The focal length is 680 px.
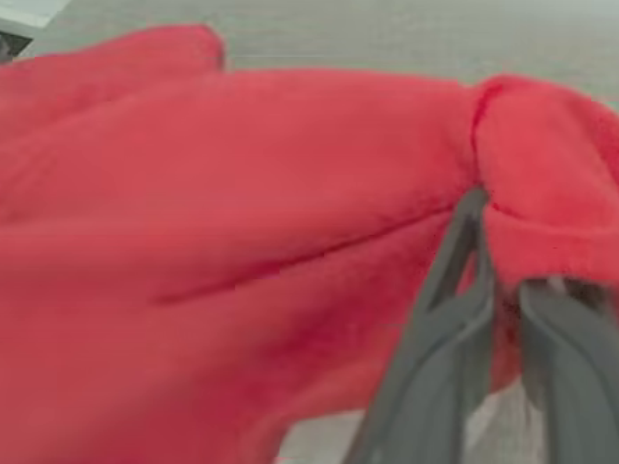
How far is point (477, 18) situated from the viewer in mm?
303

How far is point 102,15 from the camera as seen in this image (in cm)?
34.7

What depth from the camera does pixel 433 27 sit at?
0.994ft

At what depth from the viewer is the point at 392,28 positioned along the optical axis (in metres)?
0.305

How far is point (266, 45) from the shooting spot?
31.4 centimetres

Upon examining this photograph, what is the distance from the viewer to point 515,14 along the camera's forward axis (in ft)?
0.993

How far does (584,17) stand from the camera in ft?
0.974
